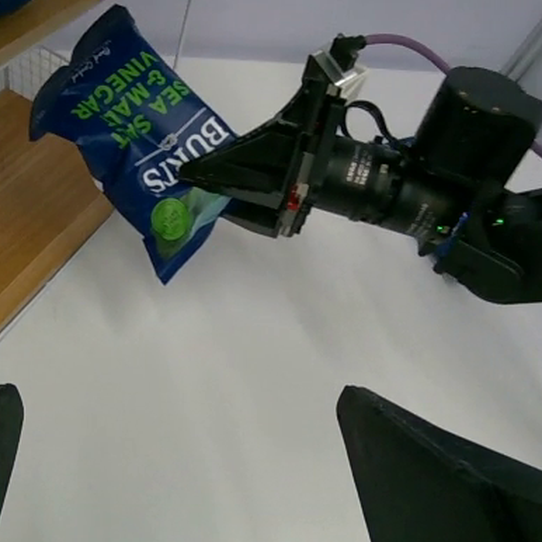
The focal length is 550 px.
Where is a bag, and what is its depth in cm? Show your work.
Position in the image: (135, 121)
Edge pixels: (69, 64), (214, 221)
Span in pixels = √((214 - 69)² + (221 - 64)²) = 214 px
Actual span ≈ 15.8 cm
Depth = focal length · actual span / span in pixels = 550 · 15.8 / 214 = 40.6 cm
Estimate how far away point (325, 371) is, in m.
0.52
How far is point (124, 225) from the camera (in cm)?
55.7
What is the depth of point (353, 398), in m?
0.14
